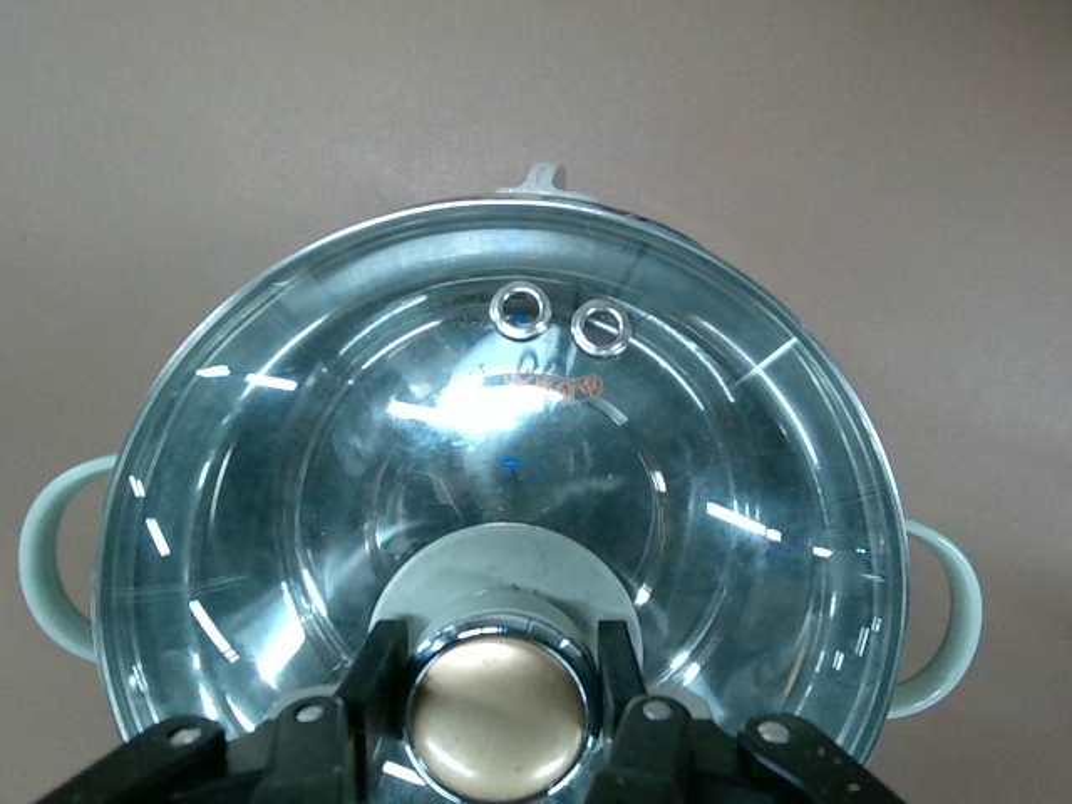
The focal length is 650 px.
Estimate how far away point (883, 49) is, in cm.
30.7
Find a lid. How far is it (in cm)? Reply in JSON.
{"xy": [548, 364], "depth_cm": 18.5}
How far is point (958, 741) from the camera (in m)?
0.347
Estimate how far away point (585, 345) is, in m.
0.184
